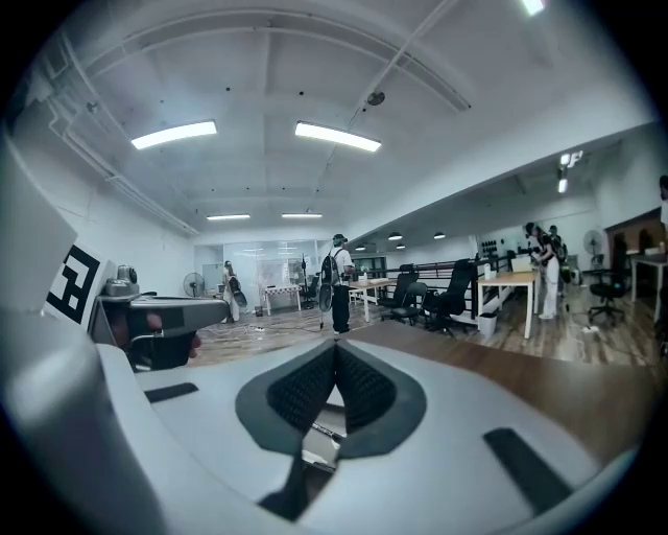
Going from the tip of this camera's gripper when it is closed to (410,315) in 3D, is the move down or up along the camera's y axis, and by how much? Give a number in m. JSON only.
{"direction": "down", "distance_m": 0.637}

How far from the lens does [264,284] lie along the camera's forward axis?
4.782 m

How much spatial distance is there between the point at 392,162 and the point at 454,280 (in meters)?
2.781

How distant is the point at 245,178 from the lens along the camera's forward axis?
3.330 meters

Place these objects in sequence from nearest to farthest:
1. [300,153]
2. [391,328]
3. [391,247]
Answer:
[391,328] < [300,153] < [391,247]

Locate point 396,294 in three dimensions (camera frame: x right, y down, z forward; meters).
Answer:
(1.105, 0.535, 2.807)

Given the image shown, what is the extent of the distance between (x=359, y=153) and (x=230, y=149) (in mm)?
2666

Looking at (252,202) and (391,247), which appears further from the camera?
(391,247)

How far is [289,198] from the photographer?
4.352 meters

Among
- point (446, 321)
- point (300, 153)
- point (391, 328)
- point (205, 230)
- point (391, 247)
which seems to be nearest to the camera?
point (391, 328)

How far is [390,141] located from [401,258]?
4262mm

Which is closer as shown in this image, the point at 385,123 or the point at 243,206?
the point at 385,123

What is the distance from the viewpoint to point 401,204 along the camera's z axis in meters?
3.079

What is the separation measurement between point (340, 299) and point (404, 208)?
2253 mm

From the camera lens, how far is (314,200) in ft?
15.374

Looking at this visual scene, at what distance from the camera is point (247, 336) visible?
249.6cm

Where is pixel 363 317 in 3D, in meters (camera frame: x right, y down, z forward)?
(0.597, 1.148, 3.372)

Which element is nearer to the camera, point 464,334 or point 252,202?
point 464,334

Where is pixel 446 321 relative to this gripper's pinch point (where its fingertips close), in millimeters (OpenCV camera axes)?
(1628, 775, 1884)

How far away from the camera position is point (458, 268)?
206.7 centimetres

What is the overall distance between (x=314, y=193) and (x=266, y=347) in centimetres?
427.4

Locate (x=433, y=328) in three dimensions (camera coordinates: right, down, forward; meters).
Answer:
(1.462, 0.954, 2.067)

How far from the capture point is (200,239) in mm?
4122

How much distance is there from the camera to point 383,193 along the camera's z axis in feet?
11.555

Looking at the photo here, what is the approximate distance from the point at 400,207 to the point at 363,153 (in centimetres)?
143.1

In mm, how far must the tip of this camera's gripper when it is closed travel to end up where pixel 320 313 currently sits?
4026

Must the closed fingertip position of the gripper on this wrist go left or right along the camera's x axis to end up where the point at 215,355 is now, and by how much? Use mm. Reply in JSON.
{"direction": "left", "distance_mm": 1733}
